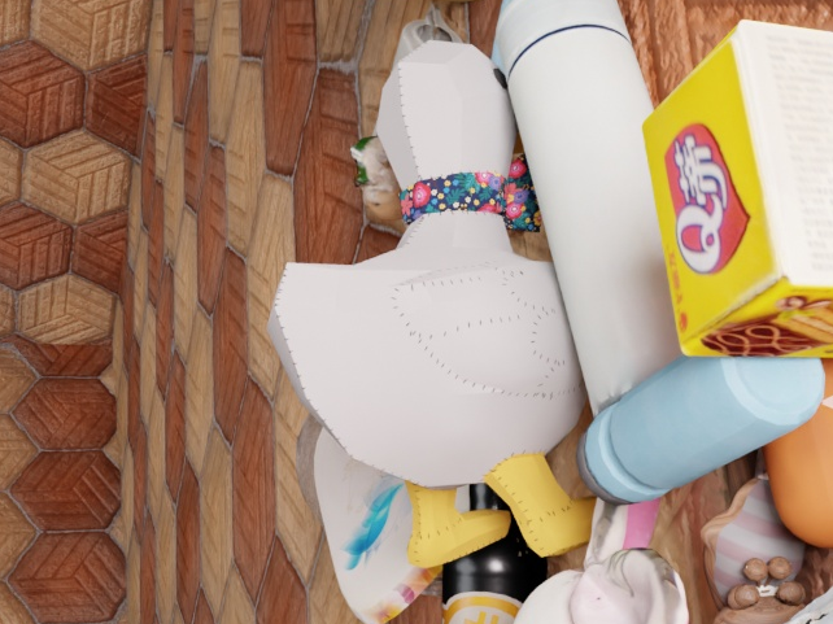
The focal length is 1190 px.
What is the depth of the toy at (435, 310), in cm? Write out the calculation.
Edges: (424, 41), (557, 556)
Physical size parallel to the image plane ≈ 26.6 cm
Size in pixels = √((557 − 424)² + (556 − 41)²) = 532 px
Distance from the camera = focal length × physical size / size in pixels = 1190 × 26.6 / 532 = 59.5 cm
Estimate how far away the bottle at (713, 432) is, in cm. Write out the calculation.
Edges: (580, 476), (815, 359)
Physical size parallel to the image plane ≈ 9.6 cm
Size in pixels = √((815 − 580)² + (476 − 359)²) = 263 px
Distance from the camera = focal length × physical size / size in pixels = 1190 × 9.6 / 263 = 43.4 cm
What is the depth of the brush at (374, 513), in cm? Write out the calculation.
Edges: (322, 429), (395, 617)
Physical size parallel to the image plane ≈ 15.3 cm
Size in pixels = √((395 − 322)² + (617 − 429)²) = 202 px
Distance from the camera = focal length × physical size / size in pixels = 1190 × 15.3 / 202 = 90.1 cm
